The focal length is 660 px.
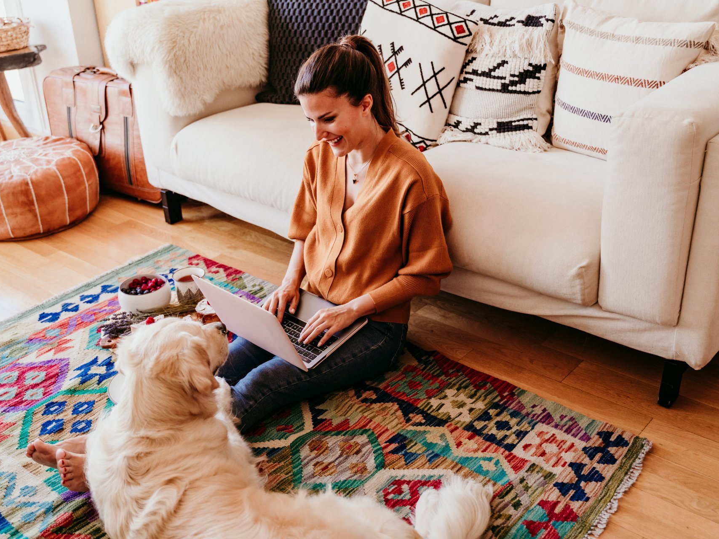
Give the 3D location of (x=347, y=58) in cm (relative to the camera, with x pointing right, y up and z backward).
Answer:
(-3, 48, -150)

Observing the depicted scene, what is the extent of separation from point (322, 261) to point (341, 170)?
245 mm

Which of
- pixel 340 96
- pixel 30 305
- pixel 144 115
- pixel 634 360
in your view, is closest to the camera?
pixel 340 96

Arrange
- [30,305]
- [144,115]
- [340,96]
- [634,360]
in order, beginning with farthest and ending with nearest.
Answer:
1. [144,115]
2. [30,305]
3. [634,360]
4. [340,96]

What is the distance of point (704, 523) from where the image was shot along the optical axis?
1358 mm

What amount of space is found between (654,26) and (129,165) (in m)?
2.13

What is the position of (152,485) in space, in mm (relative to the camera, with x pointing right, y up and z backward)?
(-344, -359, -1101)

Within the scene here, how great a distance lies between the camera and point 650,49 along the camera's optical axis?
5.95 ft

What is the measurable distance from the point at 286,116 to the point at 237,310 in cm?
115

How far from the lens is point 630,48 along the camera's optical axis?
6.06 feet

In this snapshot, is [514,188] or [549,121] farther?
[549,121]

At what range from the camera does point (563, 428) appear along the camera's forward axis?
5.29 feet

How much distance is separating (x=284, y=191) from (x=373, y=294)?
672 mm

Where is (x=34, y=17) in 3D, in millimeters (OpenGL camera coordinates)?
(-1758, 1363, -3575)

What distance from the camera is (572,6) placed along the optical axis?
79.4 inches

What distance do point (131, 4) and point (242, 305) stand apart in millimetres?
2492

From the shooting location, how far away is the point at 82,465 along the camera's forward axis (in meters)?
1.42

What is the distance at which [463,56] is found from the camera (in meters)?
2.15

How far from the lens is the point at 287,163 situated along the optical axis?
7.18ft

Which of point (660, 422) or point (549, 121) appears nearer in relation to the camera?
point (660, 422)

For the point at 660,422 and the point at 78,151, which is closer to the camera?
the point at 660,422

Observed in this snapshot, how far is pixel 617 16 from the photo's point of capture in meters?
1.95

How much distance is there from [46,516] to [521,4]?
2.00 metres
